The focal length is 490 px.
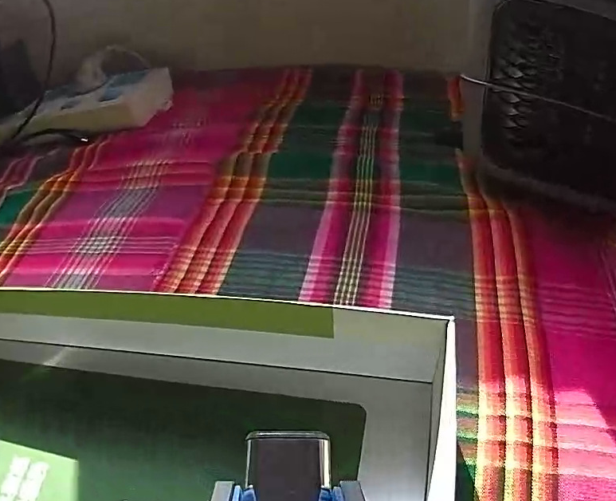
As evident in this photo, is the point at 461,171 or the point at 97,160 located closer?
the point at 461,171

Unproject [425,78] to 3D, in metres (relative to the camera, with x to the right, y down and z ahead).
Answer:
(0.101, -0.154, 0.404)

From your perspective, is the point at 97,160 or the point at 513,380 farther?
the point at 97,160

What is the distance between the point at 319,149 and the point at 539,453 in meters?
0.222

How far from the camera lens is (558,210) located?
0.252m

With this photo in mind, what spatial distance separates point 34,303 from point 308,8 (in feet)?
1.129

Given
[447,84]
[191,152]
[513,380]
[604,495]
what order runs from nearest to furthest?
[604,495] < [513,380] < [191,152] < [447,84]

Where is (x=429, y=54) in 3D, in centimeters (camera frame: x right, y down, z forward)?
(10.7, -18.0, 40.8)

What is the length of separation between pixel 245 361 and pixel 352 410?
1.69 inches

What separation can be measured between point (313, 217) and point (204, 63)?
276 millimetres

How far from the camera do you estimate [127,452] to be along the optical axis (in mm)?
153

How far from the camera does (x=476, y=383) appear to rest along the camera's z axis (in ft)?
0.558

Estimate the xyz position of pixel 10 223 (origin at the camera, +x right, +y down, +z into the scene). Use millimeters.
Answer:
(-192, -28, 281)

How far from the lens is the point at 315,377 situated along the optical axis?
169mm

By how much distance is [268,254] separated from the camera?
0.233 m

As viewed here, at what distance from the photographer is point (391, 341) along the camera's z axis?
155 mm

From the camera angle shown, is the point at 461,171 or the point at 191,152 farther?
the point at 191,152

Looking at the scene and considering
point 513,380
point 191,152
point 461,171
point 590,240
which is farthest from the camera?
point 191,152

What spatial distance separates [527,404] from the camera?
0.160 m

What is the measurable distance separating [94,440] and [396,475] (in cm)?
10.9

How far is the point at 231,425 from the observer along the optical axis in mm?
159

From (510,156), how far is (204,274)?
6.79 inches

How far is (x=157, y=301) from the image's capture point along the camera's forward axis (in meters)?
0.164
